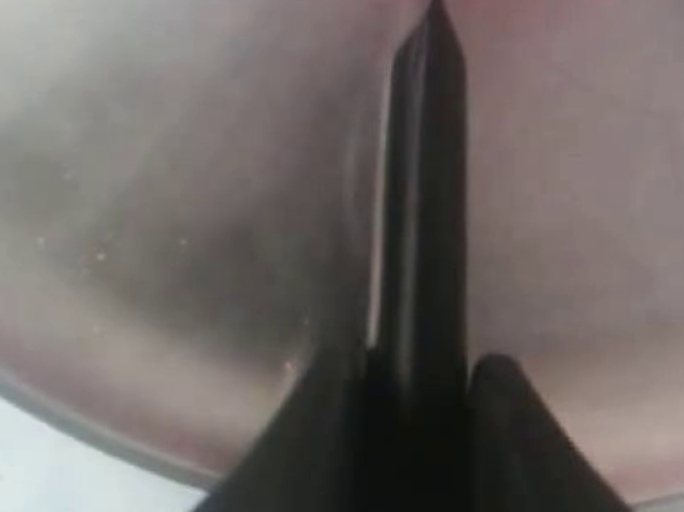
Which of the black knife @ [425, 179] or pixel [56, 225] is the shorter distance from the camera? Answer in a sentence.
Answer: When the black knife @ [425, 179] and pixel [56, 225] are compared by distance to the camera, the closer is the black knife @ [425, 179].
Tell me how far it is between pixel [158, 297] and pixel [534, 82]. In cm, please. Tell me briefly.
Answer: distance from pixel [158, 297] to pixel [534, 82] is roughly 7.3 centimetres
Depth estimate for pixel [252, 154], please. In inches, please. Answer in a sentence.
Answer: From the viewpoint of this photo, pixel [252, 154] is 5.9 inches away.
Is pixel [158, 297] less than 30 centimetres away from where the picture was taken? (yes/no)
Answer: Yes.
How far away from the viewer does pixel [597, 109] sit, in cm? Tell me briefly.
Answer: The z-distance from the camera to pixel [597, 109] is 14.7 centimetres.
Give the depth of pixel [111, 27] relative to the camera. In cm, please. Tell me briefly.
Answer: Pixel [111, 27] appears at a camera distance of 14.6 centimetres.
